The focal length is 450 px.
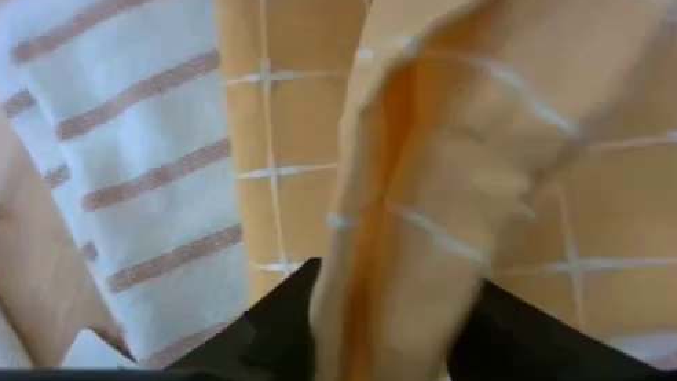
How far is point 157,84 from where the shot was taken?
182 millimetres

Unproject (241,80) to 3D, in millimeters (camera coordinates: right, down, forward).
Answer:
(-33, -38, 154)

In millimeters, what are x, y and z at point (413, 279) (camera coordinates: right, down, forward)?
(14, 17, 83)

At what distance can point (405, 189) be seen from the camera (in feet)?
0.283

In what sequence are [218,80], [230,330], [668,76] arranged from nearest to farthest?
[230,330], [668,76], [218,80]

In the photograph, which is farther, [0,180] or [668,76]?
[0,180]

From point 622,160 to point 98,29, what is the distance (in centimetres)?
20.2

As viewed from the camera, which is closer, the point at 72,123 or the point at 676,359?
the point at 676,359

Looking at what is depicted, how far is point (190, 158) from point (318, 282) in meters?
0.113

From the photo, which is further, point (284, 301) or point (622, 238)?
point (622, 238)

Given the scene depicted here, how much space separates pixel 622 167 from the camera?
0.141m

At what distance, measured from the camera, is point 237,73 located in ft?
0.508

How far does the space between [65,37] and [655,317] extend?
0.800ft

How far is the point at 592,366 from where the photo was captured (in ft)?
0.187

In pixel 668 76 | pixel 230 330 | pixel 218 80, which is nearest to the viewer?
pixel 230 330

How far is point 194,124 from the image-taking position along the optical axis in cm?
18.0

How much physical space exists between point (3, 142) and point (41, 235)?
1.70 inches

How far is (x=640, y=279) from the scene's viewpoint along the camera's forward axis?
142mm

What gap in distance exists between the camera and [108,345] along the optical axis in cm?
18.9

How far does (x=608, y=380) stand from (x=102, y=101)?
196mm

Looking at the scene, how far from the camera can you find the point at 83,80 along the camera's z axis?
7.28 inches

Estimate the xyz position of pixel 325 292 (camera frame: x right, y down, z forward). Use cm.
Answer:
(-0.2, 1.8, 8.0)
